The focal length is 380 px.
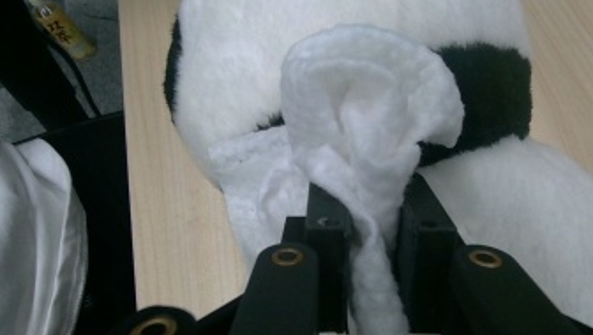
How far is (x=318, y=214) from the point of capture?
8.1cm

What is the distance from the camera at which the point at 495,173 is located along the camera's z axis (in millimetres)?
103

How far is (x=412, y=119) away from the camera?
0.273 ft

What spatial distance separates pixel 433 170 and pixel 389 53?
39 mm

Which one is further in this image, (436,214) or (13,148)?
(13,148)

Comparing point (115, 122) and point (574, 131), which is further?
point (115, 122)

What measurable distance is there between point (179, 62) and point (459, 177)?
0.338 ft

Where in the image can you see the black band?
(489, 96)

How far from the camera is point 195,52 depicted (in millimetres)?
136

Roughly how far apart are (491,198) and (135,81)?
243 millimetres

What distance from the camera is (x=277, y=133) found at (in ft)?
0.33

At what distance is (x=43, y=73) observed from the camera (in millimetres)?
474

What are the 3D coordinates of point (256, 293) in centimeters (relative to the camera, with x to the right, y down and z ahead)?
(-0.6, 2.0, 6.2)

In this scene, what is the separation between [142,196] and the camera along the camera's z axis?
9.14 inches

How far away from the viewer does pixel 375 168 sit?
0.273ft

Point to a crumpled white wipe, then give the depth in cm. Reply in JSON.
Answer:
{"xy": [366, 141], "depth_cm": 8.3}

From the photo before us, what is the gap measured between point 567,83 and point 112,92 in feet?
3.79

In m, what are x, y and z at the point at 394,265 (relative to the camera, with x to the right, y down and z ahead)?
(0.023, 0.023, 0.088)

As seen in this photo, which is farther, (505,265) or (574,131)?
(574,131)
